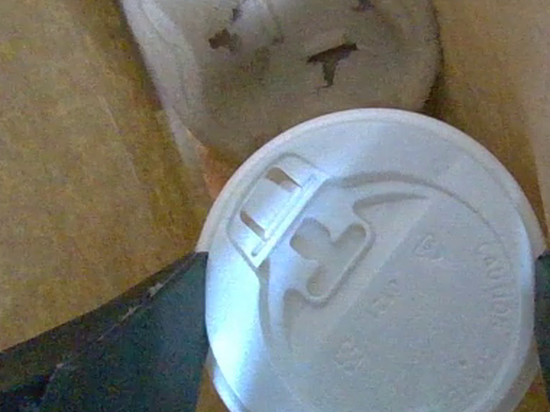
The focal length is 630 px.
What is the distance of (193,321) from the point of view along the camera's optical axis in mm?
131

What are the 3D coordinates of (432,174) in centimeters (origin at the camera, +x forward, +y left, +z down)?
(13.0, -3.3, -0.7)

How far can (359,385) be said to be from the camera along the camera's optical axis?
0.423 feet

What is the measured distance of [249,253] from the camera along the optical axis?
13.7cm

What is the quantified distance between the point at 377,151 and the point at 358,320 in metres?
0.036

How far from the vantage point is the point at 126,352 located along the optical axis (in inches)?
3.97

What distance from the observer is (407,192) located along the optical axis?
0.431 feet

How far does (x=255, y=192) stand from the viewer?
13.7cm

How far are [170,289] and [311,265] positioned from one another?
0.100 feet

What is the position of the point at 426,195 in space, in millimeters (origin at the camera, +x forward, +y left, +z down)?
(131, -32, -2)

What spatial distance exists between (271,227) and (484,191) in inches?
1.81

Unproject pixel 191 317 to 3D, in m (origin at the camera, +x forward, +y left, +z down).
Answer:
(0.130, 0.016, 0.022)

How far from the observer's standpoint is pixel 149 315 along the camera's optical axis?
0.365 feet

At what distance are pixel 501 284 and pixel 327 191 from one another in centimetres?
4.2

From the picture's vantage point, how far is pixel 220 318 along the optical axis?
0.450 feet

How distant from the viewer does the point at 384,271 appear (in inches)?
5.19

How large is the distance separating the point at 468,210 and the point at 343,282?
31 mm
